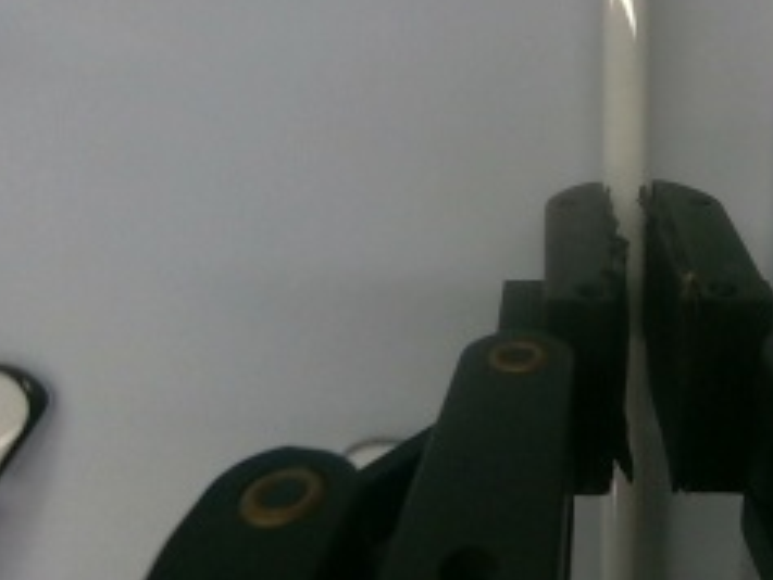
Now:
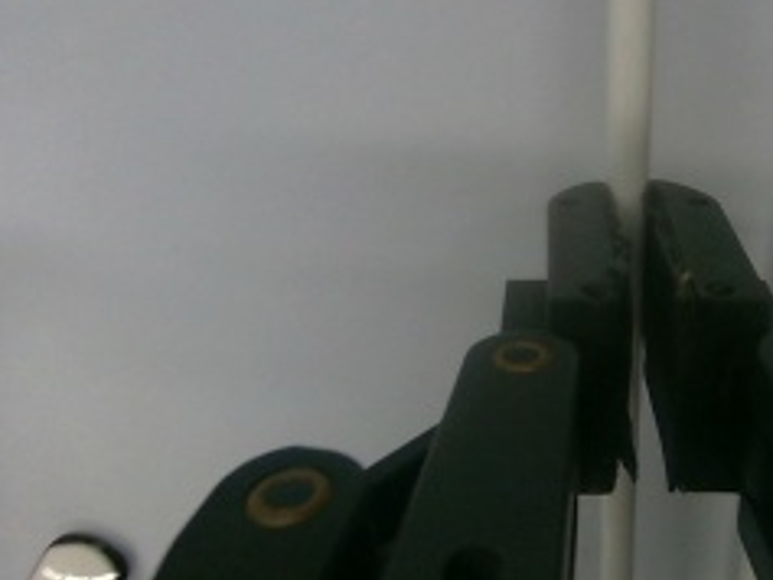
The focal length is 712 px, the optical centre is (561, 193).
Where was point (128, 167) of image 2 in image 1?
out of view
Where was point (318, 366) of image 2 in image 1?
[284, 154]
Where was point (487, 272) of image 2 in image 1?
[476, 40]
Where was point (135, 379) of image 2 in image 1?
[79, 178]
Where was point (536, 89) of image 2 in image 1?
out of view
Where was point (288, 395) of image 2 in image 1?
[249, 188]
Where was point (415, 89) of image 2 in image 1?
out of view
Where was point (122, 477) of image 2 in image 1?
[52, 293]
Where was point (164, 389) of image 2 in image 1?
[110, 188]
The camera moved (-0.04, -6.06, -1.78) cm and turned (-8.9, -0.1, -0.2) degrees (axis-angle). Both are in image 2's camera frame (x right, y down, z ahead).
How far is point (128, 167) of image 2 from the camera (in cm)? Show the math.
Same point in image 1: out of view, so can't triangulate
Estimated depth ~ 14.0 cm
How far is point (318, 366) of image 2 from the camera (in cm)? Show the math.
Same point in image 1: (284, 154)
Lens distortion: small
With the camera's turn undone = (284, 154) rotated by (8.9, 0.1, 0.2) degrees = (280, 40)
Parallax in y = 40 - 366 = -326 px
Pixels from centre = 40 - 193 = -153 px
Depth = (focal length * move down - pixels from centre * move ahead) / parallax = (712 * (-6.06) - (-153) * (-1.78)) / (-326) = (-4314.72 - 272.34) / (-326) = -4587.06 / (-326) = 14.1 cm
